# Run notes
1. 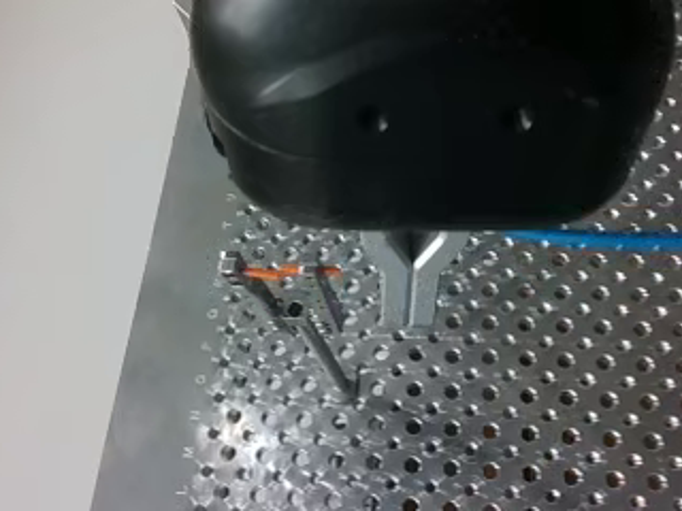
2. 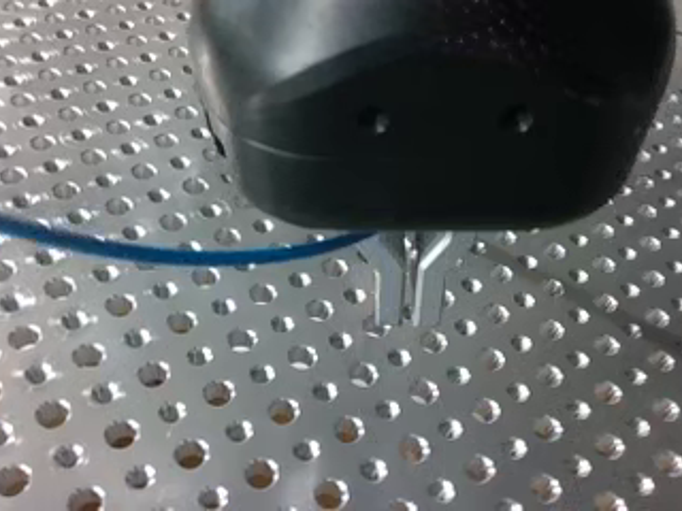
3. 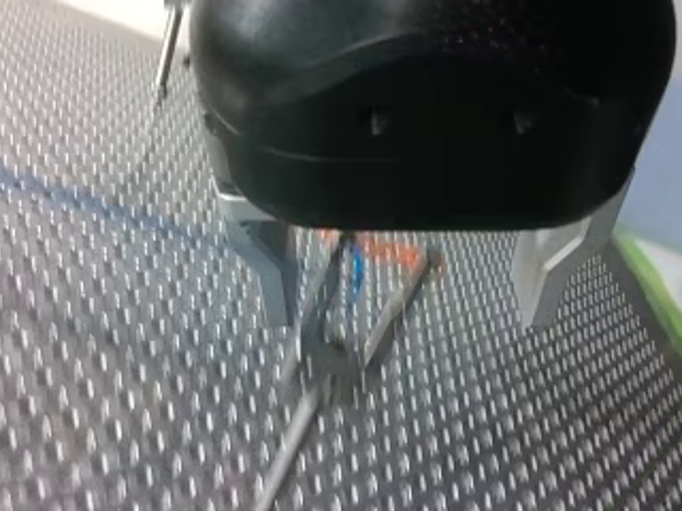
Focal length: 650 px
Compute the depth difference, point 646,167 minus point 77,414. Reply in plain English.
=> How much farther point 646,167 is than point 77,414 from the camera: 80.3 centimeters.
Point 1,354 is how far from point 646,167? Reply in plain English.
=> Taking depth into account, point 646,167 and point 1,354 are 107.3 centimeters apart.
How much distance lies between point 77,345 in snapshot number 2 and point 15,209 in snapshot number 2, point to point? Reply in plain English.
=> The distance from point 77,345 in snapshot number 2 to point 15,209 in snapshot number 2 is 6.3 centimeters.
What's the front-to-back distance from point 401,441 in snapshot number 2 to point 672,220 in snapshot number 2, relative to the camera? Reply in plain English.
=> From the viewpoint, point 672,220 in snapshot number 2 is farther than point 401,441 in snapshot number 2 by approximately 8.6 centimeters.
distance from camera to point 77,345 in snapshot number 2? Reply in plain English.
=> Judging by eye, point 77,345 in snapshot number 2 is 19.8 centimeters from the camera.
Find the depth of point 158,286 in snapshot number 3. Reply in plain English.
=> The z-distance from the camera to point 158,286 in snapshot number 3 is 41.1 centimeters.
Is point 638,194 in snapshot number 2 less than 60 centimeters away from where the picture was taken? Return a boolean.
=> True
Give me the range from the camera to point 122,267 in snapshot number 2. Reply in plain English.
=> The distance from the camera to point 122,267 in snapshot number 2 comes out to 21.9 centimeters.
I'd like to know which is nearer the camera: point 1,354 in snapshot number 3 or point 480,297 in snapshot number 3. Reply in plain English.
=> Comparing how far point 1,354 in snapshot number 3 and point 480,297 in snapshot number 3 are from the camera, the nearer is point 1,354 in snapshot number 3.
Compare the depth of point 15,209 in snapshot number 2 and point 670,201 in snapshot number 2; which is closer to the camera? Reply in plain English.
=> Of point 15,209 in snapshot number 2 and point 670,201 in snapshot number 2, the one in front from the camera's view is point 15,209 in snapshot number 2.
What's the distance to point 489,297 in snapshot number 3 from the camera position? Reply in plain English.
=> Point 489,297 in snapshot number 3 has a depth from the camera of 56.6 centimeters.
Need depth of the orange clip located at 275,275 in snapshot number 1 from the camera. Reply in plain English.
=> Judging by eye, the orange clip located at 275,275 in snapshot number 1 is 21.5 centimeters from the camera.
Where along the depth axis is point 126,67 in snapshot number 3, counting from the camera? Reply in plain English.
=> The camera depth at point 126,67 in snapshot number 3 is 69.1 centimeters.
